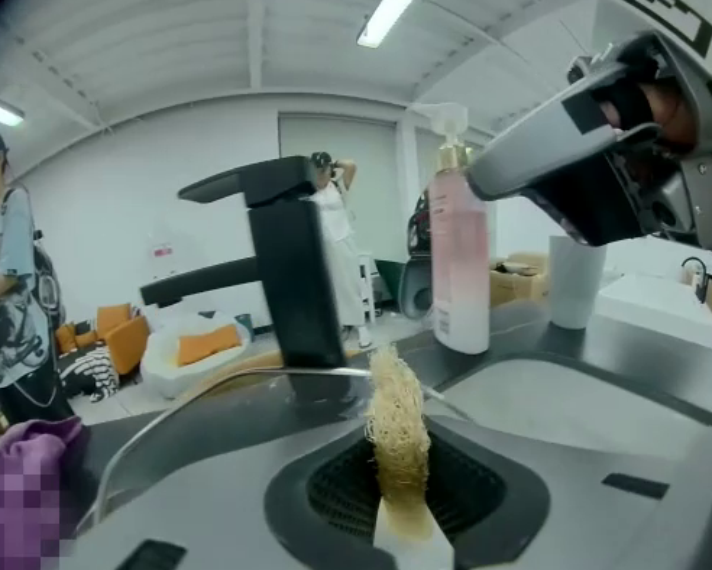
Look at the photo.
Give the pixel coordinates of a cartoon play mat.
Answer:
I don't see a cartoon play mat.
Locate the black upright fixture and estimate the distance from the camera (mm).
Answer:
(293, 281), 148mm
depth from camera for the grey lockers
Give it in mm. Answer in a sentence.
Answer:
I'd need a view that shows the grey lockers, and this one doesn't.
What's the as-the-crow-flies distance from the spot at pixel (369, 161) to the scrubber near (400, 426), in mm? Answer in a sentence.
Answer:
I get 3241mm.
